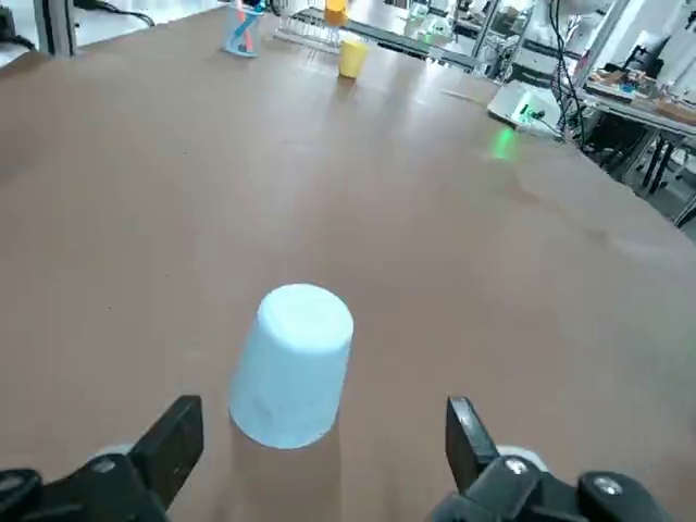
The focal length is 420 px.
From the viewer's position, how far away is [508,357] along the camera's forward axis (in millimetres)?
393

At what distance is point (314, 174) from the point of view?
595mm

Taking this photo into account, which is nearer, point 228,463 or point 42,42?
point 228,463

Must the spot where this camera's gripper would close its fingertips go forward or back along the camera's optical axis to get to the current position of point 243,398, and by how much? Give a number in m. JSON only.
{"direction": "forward", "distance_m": 0.111}

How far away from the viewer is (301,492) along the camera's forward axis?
250 millimetres

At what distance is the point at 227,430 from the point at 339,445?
0.241 feet

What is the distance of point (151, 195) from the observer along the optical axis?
450 millimetres

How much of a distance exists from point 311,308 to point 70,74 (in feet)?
2.166

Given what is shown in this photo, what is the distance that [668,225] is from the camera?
83.5 centimetres

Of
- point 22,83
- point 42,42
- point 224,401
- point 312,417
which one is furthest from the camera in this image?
point 42,42

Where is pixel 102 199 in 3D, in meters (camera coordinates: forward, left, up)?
(0.423, 0.249, 0.068)

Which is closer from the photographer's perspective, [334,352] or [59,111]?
[334,352]

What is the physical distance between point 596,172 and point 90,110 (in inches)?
41.37

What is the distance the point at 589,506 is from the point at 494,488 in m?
0.021

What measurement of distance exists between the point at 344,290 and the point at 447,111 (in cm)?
87.0

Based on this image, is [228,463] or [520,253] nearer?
[228,463]

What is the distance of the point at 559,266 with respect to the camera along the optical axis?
0.567 metres

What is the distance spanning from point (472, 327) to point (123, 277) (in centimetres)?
31.8

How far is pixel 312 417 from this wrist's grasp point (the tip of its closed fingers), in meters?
0.115

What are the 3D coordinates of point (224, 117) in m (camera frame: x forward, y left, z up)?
(0.674, 0.201, 0.239)

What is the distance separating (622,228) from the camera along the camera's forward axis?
74.8 cm

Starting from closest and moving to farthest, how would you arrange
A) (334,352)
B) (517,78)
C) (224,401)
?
(334,352) < (224,401) < (517,78)

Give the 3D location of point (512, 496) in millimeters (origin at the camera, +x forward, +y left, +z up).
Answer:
(86, -33, -47)

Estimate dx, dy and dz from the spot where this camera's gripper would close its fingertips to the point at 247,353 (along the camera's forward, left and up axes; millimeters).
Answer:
(103, 55, -3)

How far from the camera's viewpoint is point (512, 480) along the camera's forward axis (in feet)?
0.301

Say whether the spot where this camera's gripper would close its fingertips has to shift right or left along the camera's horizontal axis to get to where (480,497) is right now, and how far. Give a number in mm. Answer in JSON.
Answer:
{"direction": "right", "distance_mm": 34}

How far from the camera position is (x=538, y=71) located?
3.684 ft
